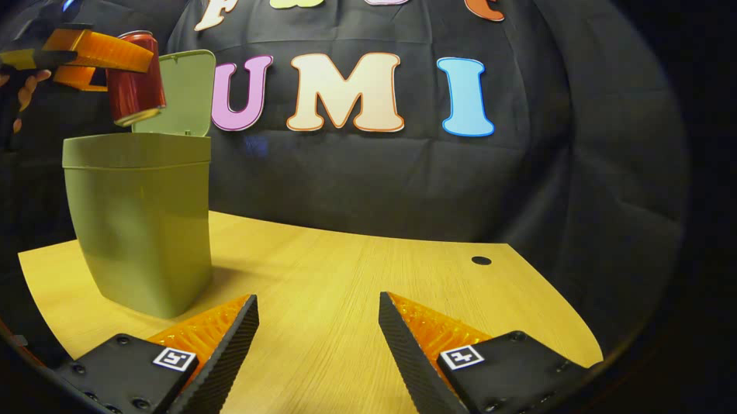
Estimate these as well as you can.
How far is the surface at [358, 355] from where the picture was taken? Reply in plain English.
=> Maybe 10 inches.
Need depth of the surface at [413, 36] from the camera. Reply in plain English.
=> Somewhere near 24 inches.
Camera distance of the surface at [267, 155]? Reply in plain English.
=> The camera is 29 inches from the surface at [267, 155].
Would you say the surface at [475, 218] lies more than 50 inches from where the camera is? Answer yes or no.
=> no
